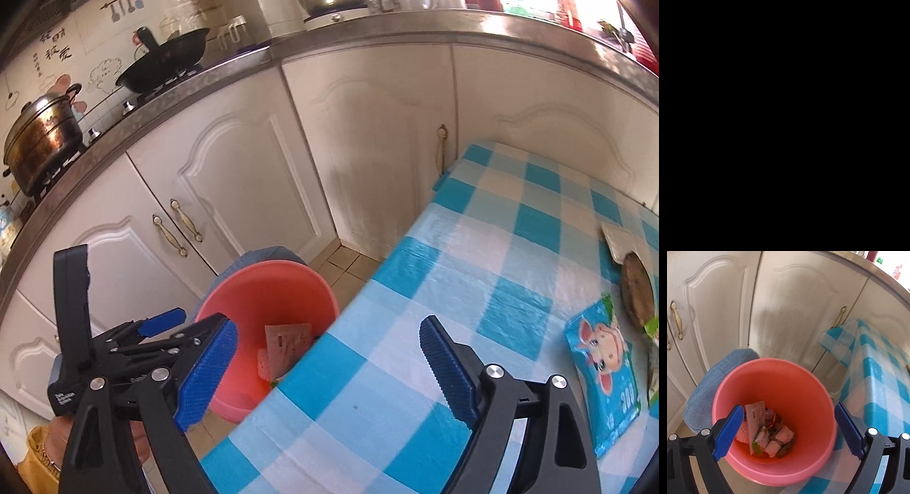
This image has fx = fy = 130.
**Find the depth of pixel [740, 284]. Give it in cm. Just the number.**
40

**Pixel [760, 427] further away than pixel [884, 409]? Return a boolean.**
true

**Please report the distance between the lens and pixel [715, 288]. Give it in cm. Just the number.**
30

